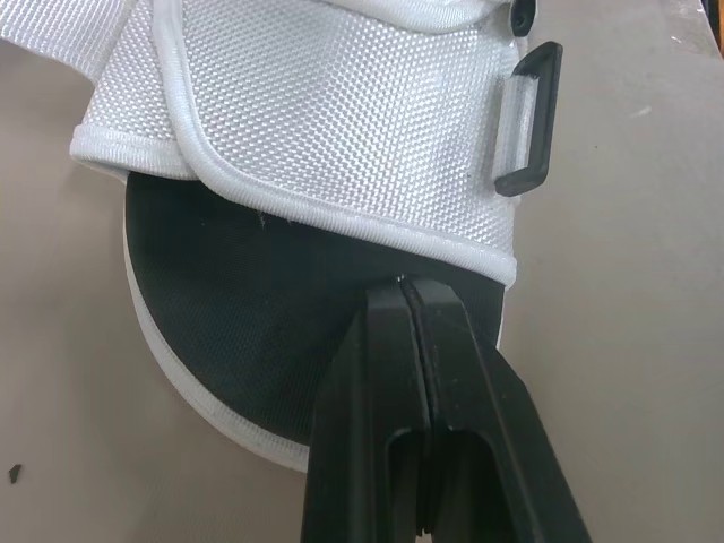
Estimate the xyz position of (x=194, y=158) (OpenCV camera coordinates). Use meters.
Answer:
(-0.036, -0.024, 0.093)

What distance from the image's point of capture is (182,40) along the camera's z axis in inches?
3.91

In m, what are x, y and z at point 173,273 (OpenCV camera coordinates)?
(-0.041, 0.000, 0.096)

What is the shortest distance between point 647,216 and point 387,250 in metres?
0.123

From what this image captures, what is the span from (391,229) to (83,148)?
6.9 centimetres

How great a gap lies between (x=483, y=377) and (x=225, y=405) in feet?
0.181

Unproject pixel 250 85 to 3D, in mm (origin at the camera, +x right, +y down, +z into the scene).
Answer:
(-25, -42, 98)

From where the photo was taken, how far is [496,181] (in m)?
0.109

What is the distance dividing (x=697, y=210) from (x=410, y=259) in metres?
0.134

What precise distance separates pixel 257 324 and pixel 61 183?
0.257ft

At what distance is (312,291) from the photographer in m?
0.096

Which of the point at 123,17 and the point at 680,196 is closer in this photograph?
the point at 123,17

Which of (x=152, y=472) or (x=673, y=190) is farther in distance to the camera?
(x=673, y=190)

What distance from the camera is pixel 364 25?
0.341ft

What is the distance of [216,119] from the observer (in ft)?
0.313

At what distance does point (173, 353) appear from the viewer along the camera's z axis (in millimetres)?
94

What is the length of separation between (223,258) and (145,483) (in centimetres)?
5.2

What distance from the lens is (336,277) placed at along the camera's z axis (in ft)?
0.319

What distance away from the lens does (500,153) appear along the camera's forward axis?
10.9cm

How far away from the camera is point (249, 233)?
9.9cm

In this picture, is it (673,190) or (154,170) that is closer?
(154,170)
